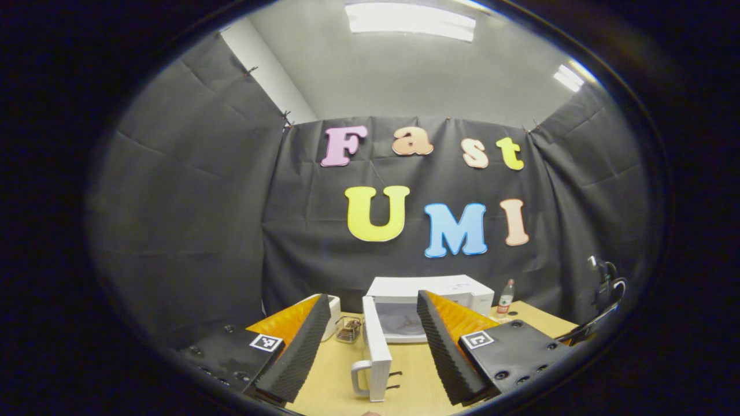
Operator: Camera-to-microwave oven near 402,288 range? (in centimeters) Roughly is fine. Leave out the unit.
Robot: 63
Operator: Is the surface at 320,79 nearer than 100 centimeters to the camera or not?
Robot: no
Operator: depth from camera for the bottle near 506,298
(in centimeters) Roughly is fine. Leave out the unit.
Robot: 60
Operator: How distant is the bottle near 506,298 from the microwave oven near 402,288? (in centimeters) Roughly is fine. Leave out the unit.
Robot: 53
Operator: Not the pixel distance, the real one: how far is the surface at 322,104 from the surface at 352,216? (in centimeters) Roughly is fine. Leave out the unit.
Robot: 249
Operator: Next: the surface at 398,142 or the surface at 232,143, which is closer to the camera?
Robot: surface at 232,143
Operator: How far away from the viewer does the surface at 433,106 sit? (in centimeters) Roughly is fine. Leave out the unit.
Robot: 216
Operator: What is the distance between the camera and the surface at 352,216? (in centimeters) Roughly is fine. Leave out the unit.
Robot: 99
